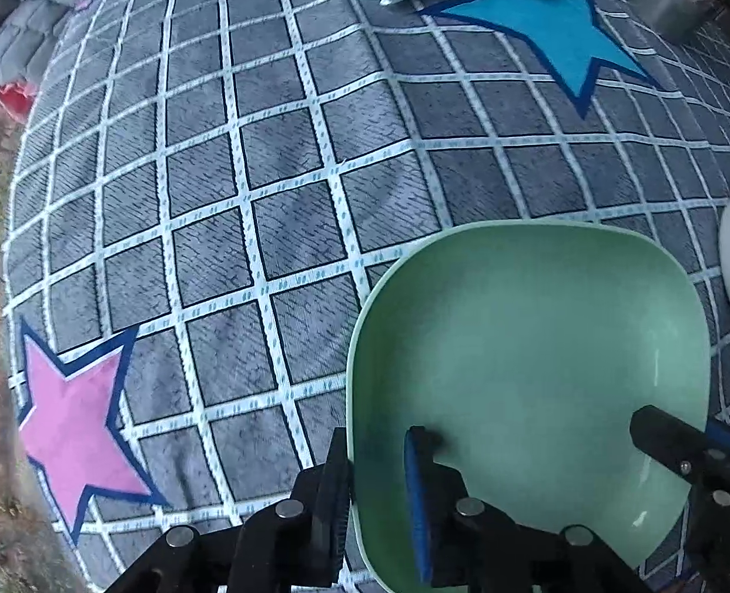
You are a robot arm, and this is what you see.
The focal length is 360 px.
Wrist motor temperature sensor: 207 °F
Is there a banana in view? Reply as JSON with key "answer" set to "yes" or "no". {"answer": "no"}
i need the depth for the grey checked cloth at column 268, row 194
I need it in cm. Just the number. 15.1
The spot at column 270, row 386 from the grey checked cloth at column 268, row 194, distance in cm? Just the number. 8.2
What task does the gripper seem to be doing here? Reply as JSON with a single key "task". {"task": "grasping or releasing a dish by its rim"}
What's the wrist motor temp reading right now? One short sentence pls The wrist motor temperature reads 207 °F.
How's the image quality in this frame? A bit soft, with wide-angle distortion
